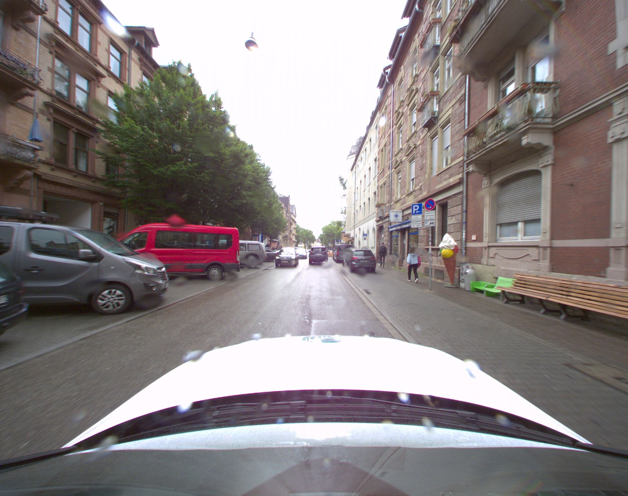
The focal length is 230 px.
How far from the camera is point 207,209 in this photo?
64.2 feet

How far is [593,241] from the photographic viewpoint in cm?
488

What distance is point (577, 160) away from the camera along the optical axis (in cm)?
523

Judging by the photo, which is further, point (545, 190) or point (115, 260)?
point (545, 190)

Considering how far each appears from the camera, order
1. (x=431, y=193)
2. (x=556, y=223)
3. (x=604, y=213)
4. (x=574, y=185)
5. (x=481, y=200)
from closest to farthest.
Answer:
1. (x=604, y=213)
2. (x=574, y=185)
3. (x=556, y=223)
4. (x=481, y=200)
5. (x=431, y=193)

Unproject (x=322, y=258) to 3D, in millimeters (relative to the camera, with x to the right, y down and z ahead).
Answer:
(398, 1009, 20871)

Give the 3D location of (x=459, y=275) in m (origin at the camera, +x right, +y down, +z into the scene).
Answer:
(5.36, 1.09, 8.89)

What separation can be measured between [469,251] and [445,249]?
0.96 metres

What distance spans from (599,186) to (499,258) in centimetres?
308

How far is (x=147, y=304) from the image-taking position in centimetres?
612

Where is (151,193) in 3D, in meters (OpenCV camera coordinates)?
(-10.34, -3.23, 14.54)

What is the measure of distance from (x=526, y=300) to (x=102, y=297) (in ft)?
34.4

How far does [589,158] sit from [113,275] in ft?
35.0

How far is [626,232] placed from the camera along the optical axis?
14.5 feet

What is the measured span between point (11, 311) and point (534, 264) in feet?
34.6

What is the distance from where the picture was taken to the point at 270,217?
35763mm

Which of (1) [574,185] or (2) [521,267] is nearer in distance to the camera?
(1) [574,185]

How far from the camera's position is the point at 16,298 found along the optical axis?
138 inches

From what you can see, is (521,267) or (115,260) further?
(521,267)

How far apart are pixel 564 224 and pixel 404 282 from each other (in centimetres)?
541

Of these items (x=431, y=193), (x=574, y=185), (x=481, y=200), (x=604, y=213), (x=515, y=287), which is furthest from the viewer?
(x=431, y=193)

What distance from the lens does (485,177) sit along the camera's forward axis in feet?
26.4

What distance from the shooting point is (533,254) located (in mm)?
6235
